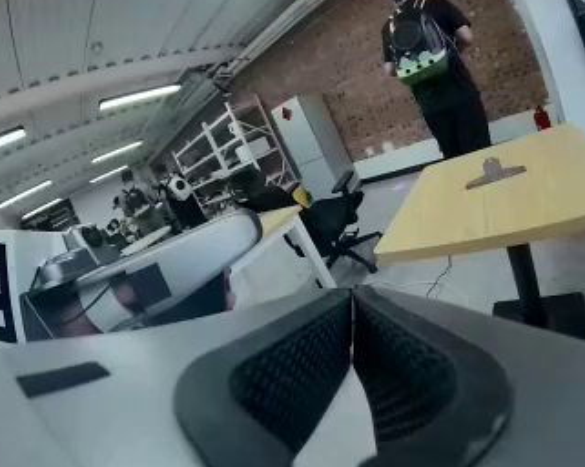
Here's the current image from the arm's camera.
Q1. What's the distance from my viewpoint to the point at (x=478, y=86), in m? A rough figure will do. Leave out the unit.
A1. 2.1

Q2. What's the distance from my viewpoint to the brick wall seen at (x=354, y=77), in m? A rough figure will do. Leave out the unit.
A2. 2.8

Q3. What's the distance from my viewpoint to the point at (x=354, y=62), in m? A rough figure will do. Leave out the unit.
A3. 2.7

